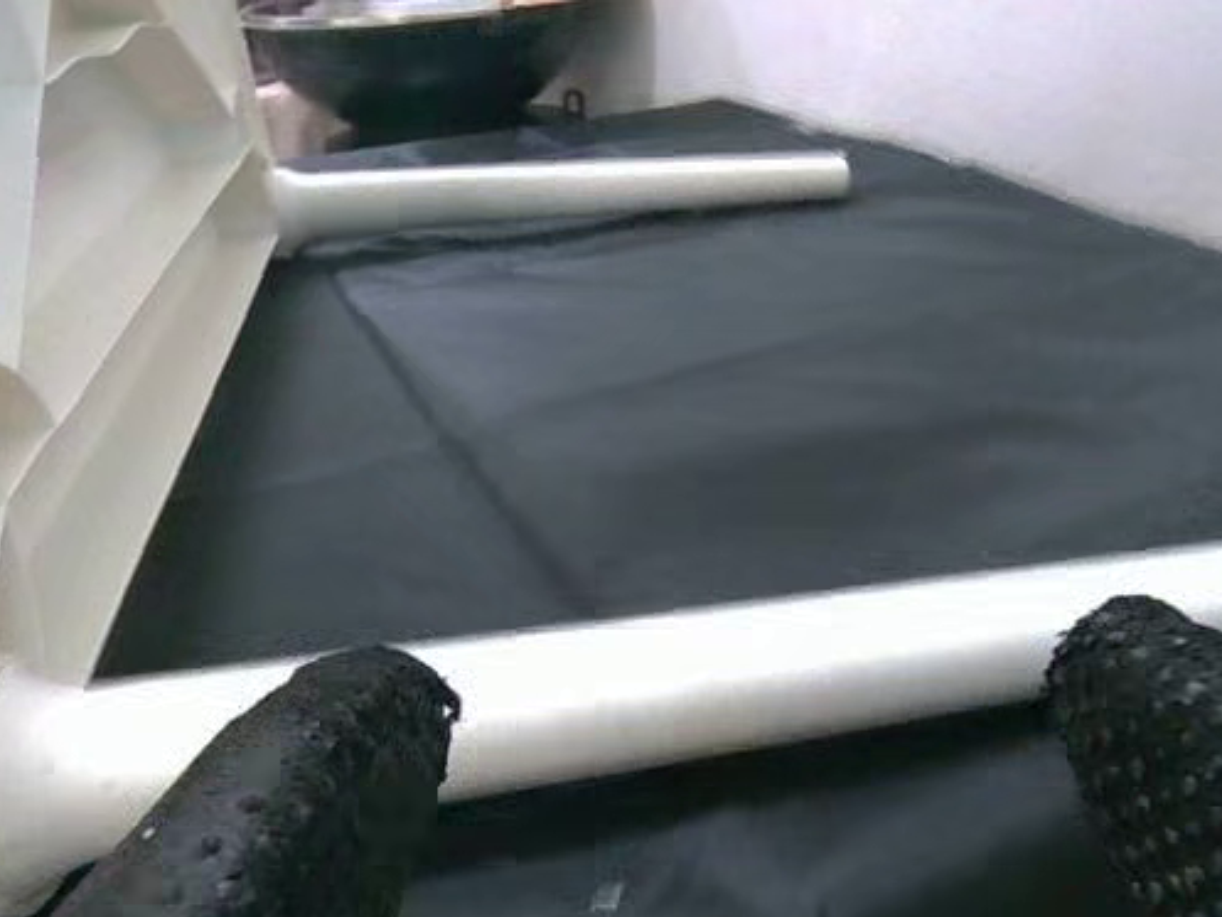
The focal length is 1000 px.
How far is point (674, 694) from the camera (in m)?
0.223
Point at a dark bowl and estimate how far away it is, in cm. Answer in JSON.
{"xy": [409, 62], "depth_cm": 98.1}
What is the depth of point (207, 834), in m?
0.063
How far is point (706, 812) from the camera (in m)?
0.247
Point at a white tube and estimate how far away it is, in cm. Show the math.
Pixel: (315, 202)
Opposite edges: (279, 209), (847, 191)
Size in the image = sqrt((847 - 279)^2 + (209 - 191)^2) = 568 px
Actual size: about 38.2 cm
Depth = focal length * actual size / size in the image = 1000 * 38.2 / 568 = 67.3 cm
